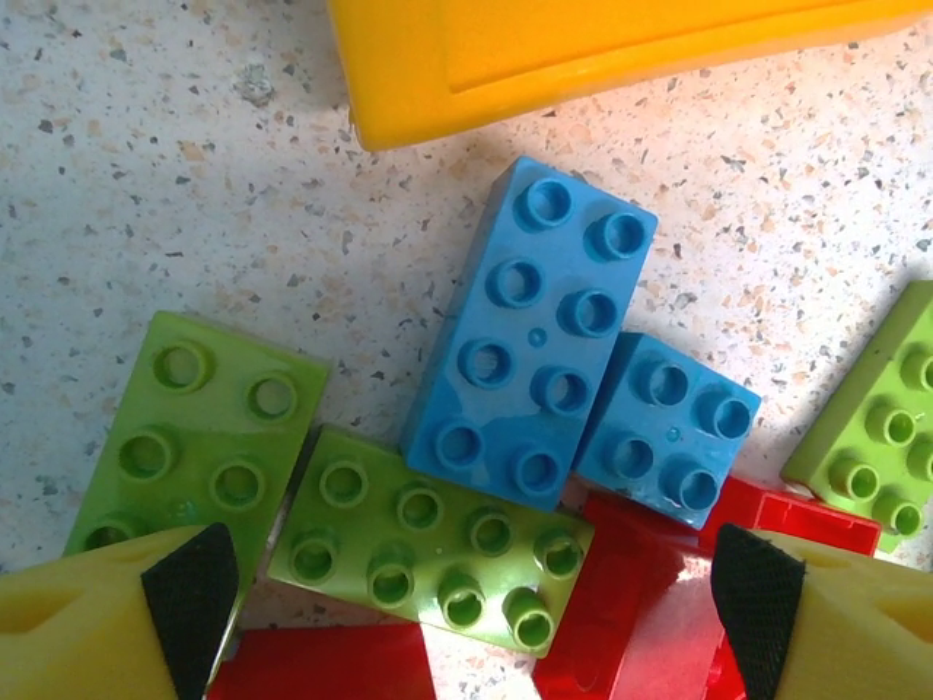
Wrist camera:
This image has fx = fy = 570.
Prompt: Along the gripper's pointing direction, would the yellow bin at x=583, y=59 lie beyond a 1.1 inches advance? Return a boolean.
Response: True

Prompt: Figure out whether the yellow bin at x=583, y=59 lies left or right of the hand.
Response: right

